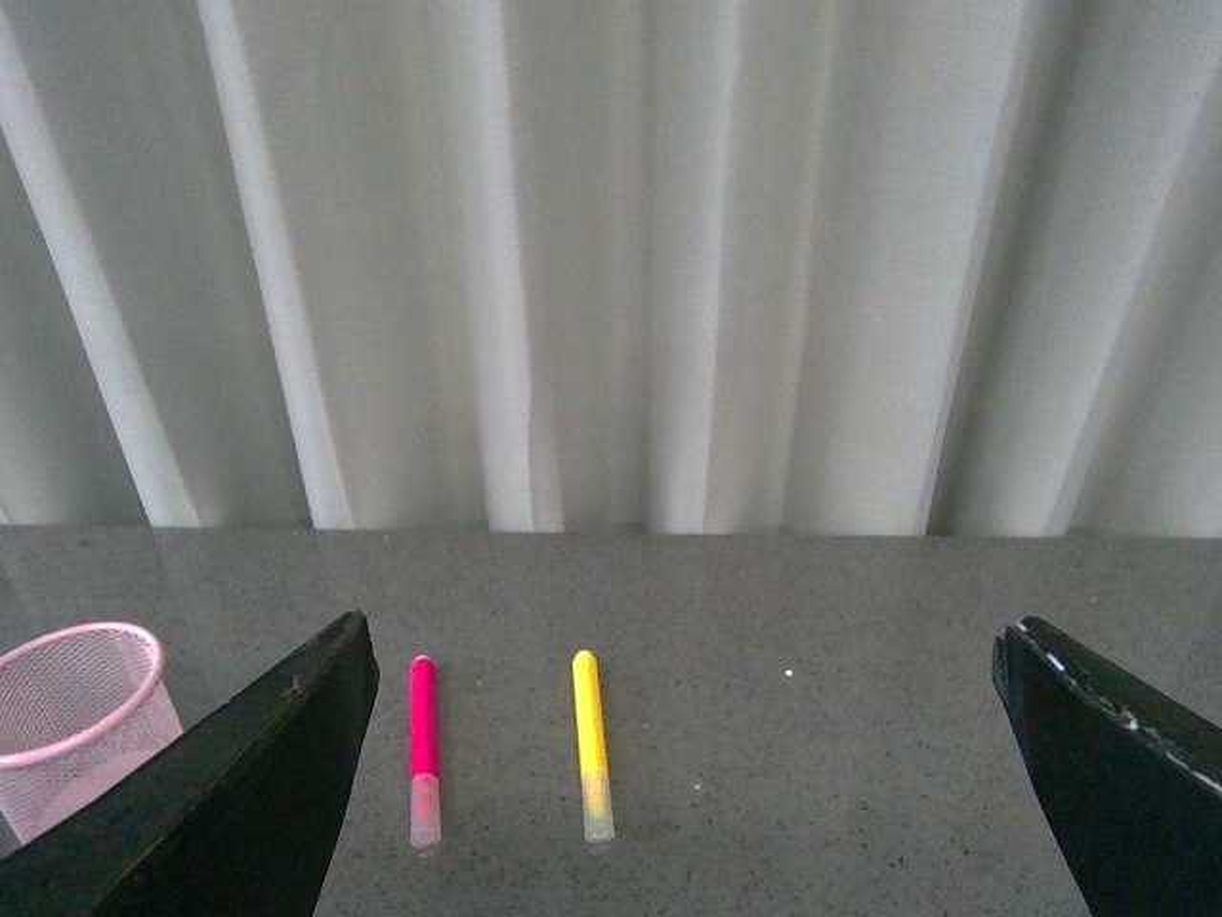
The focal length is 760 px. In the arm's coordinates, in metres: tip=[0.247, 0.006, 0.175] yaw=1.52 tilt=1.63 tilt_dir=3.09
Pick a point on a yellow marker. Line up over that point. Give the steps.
Yellow marker: pixel (594, 747)
Going straight down, the gripper lands: below the picture
Gap right in the picture: about -0.026 m
Gap up in the picture: about 0.238 m
Picture right, in the arm's axes = (cos(yaw), sin(yaw)) = (cos(1.52), sin(1.52)) = (0.051, 0.999)
Picture up, in the arm's axes = (-sin(yaw), cos(yaw)) = (-0.999, 0.051)
Move = gap right * picture right + gap up * picture up = -0.026 * (0.051, 0.999) + 0.238 * (-0.999, 0.051) = (-0.239, -0.014) m
Target = tip + move = (0.247, 0.006) + (-0.239, -0.014) = (0.008, -0.008) m
Length of the move = sqrt((-0.239)^2 + (-0.014)^2) = 0.239 m
Lined up already (within 0.02 m)? 0.239 >= 0.02, so no
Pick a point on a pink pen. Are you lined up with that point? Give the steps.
Pink pen: pixel (422, 751)
Going straight down, the gripper lands: below the picture
Gap right in the picture: about -0.125 m
Gap up in the picture: about 0.235 m
Picture right, in the arm's axes = (cos(yaw), sin(yaw)) = (cos(1.52), sin(1.52)) = (0.051, 0.999)
Picture up, in the arm's axes = (-sin(yaw), cos(yaw)) = (-0.999, 0.051)
Move = gap right * picture right + gap up * picture up = -0.125 * (0.051, 0.999) + 0.235 * (-0.999, 0.051) = (-0.241, -0.113) m
Target = tip + move = (0.247, 0.006) + (-0.241, -0.113) = (0.006, -0.107) m
Length of the move = sqrt((-0.241)^2 + (-0.113)^2) = 0.266 m
Lined up (within 0.02 m)? 0.266 >= 0.02, so no
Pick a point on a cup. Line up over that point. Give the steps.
Cup: pixel (77, 705)
Going straight down, the gripper lands: below the picture
Gap right in the picture: about -0.298 m
Gap up in the picture: about 0.218 m
Picture right, in the arm's axes = (cos(yaw), sin(yaw)) = (cos(1.52), sin(1.52)) = (0.051, 0.999)
Picture up, in the arm's axes = (-sin(yaw), cos(yaw)) = (-0.999, 0.051)
Move = gap right * picture right + gap up * picture up = -0.298 * (0.051, 0.999) + 0.218 * (-0.999, 0.051) = (-0.233, -0.287) m
Target = tip + move = (0.247, 0.006) + (-0.233, -0.287) = (0.014, -0.281) m
Length of the move = sqrt((-0.233)^2 + (-0.287)^2) = 0.370 m
Lined up already (within 0.02 m)? 0.370 >= 0.02, so no
